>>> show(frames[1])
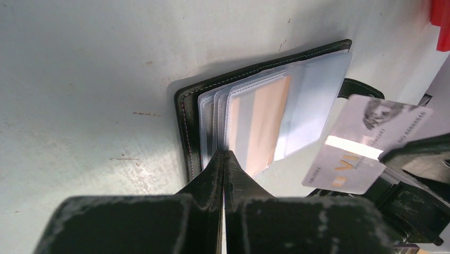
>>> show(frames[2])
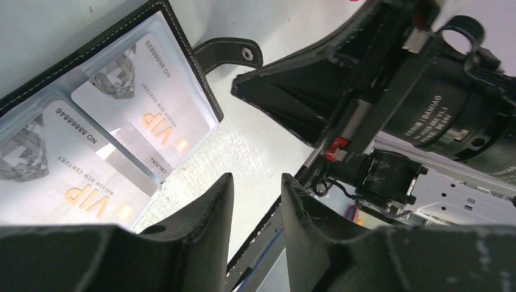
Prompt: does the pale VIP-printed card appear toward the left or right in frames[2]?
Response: left

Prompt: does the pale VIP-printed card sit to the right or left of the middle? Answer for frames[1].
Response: right

